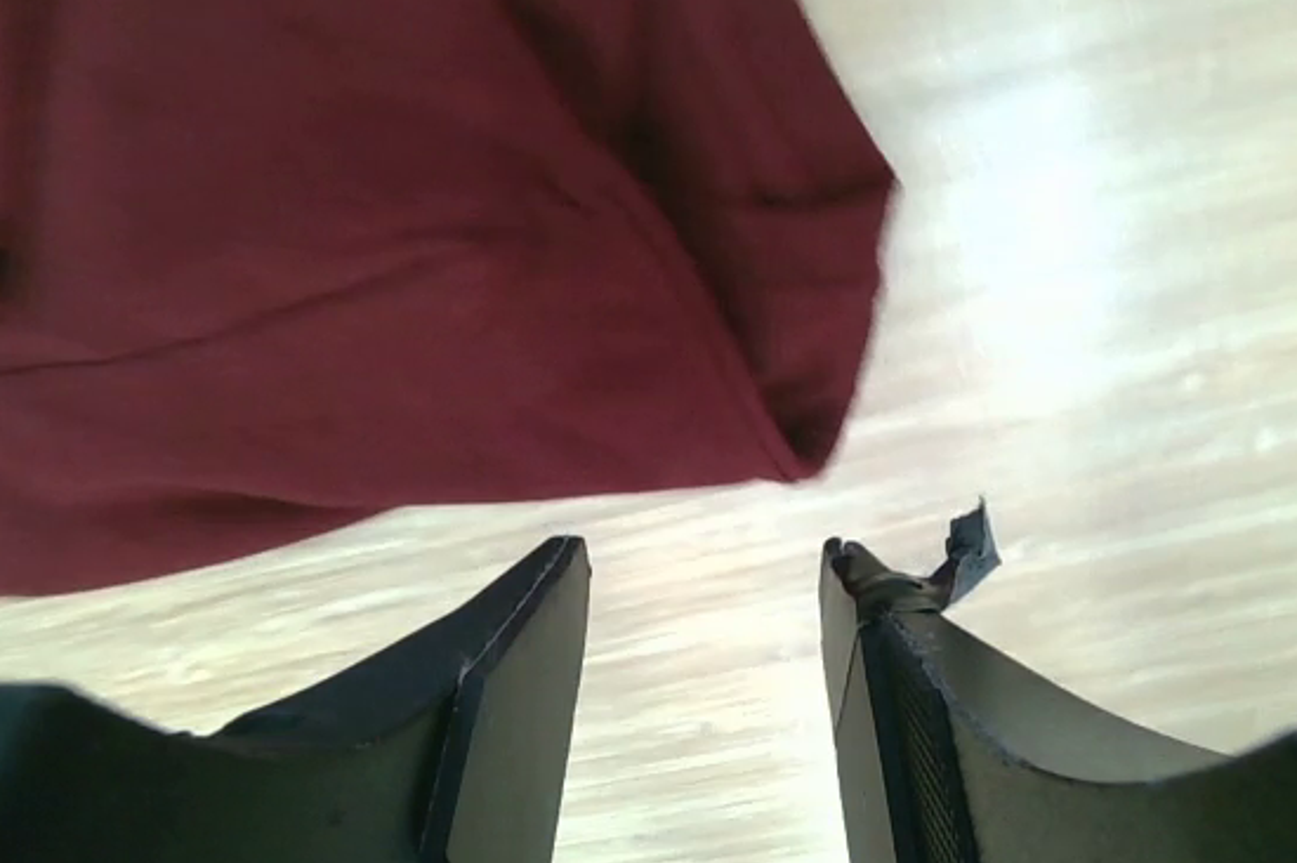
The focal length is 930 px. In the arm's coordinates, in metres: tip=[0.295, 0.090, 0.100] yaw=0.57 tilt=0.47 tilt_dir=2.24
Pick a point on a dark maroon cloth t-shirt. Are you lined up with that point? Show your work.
Dark maroon cloth t-shirt: pixel (376, 199)
Going straight down, the gripper lands at: (721, 407)
Gap right in the image ≈ -0.075 m
Gap up in the image ≈ 0.046 m
Image right, in the arm's axes = (cos(yaw), sin(yaw)) = (cos(0.57), sin(0.57)) = (0.842, 0.540)
Image up, in the arm's axes = (-sin(yaw), cos(yaw)) = (-0.540, 0.842)
Move = gap right × image right + gap up × image up = -0.075 × (0.842, 0.540) + 0.046 × (-0.540, 0.842) = (-0.088, -0.002) m
Target = tip + move = (0.295, 0.090) + (-0.088, -0.002) = (0.207, 0.088) m
Length of the move = √((-0.088)² + (-0.002)²) = 0.088 m
Lined up (within 0.02 m)? 0.088 ≥ 0.02, so no
